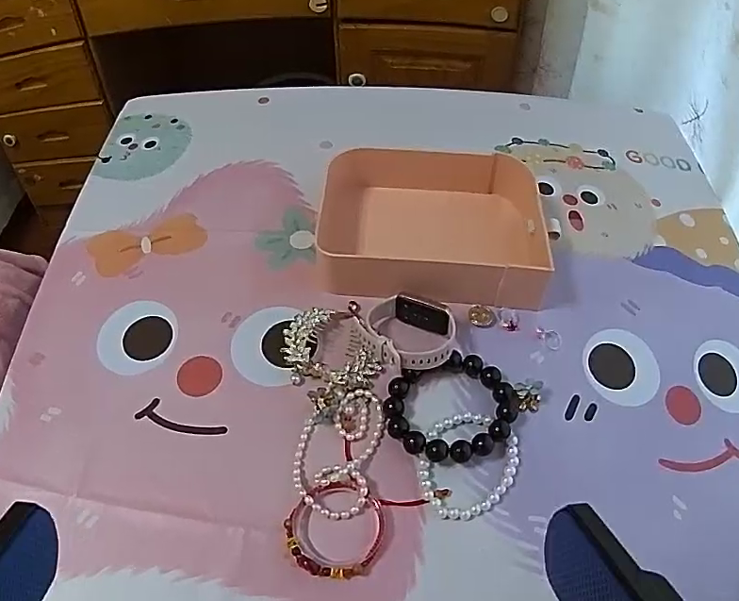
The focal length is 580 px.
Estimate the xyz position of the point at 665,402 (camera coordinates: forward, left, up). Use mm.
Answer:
(403, -230, -73)

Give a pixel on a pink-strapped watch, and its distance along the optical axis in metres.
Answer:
[417,333], 0.435 metres

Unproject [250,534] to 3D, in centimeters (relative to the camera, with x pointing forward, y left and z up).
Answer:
(34.2, 7.4, -14.9)

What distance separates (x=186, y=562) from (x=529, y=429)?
0.814ft

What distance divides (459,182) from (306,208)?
14.1cm

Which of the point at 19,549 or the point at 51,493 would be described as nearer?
the point at 19,549

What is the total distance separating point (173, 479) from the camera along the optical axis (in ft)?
1.19

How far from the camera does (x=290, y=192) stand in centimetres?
53.0

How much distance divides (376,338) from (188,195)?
0.24 meters

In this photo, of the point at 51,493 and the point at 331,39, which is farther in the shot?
the point at 331,39

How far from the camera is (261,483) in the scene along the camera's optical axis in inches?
14.34

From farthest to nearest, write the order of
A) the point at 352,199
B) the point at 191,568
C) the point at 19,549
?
the point at 352,199
the point at 191,568
the point at 19,549

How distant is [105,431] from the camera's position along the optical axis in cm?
38.3

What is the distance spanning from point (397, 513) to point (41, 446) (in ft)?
0.87

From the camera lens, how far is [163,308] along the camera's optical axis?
1.478 feet

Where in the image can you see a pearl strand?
[334,451]

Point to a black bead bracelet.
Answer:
(451, 409)

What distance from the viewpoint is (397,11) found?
38.08 inches

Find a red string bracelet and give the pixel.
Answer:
[334, 541]

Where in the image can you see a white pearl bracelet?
(470, 470)

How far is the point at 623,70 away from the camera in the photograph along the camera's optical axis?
0.66m

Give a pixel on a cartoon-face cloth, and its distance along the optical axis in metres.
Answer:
(657, 460), 0.374 metres

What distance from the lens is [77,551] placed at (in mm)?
327
